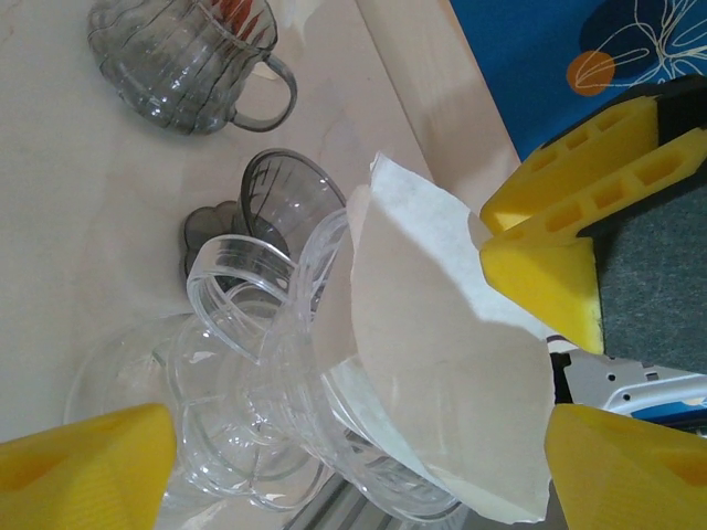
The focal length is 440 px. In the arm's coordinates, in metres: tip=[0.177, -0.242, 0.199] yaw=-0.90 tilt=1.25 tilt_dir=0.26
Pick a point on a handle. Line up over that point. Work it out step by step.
Handle: at (251, 124)
Going straight down, the gripper lands at: (39, 499)
Error right in the image ~ 0.043 m
Error up in the image ~ 0.275 m
Image right, in the arm's axes = (cos(yaw), sin(yaw)) = (cos(-0.90), sin(-0.90)) = (0.622, -0.783)
Image up, in the arm's axes = (-sin(yaw), cos(yaw)) = (0.783, 0.622)
Move = error right * image right + error up * image up = 0.043 * (0.622, -0.783) + 0.275 * (0.783, 0.622) = (0.242, 0.137) m
Target = tip + move = (0.177, -0.242) + (0.242, 0.137) = (0.419, -0.105) m
Length of the move = sqrt(0.242**2 + 0.137**2) = 0.278 m
Lined up before the move (within 0.02 m)? 0.278 >= 0.02, so no
